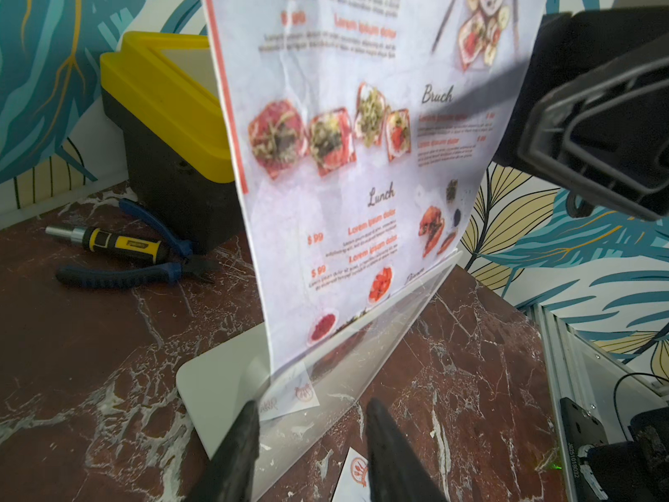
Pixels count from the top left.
the screwdriver at [108, 243] horizontal offset from tool tip	left by 22.2 cm
tool tip to the menu at [361, 159]	8.2 cm
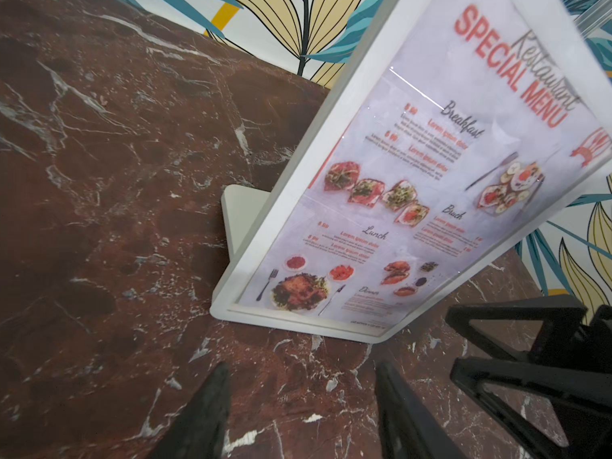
the Restaurant menu at [473, 136] horizontal offset from tool tip	right by 8.4 cm
